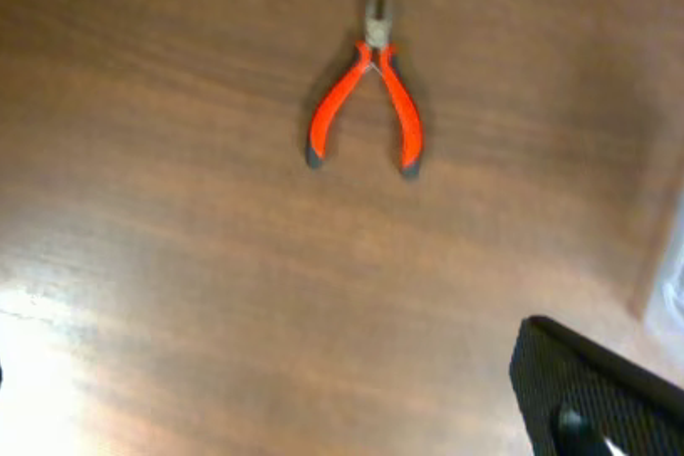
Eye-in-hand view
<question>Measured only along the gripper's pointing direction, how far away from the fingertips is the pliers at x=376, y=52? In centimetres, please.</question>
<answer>25.0</answer>
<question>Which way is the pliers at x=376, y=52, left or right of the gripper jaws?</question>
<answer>right</answer>
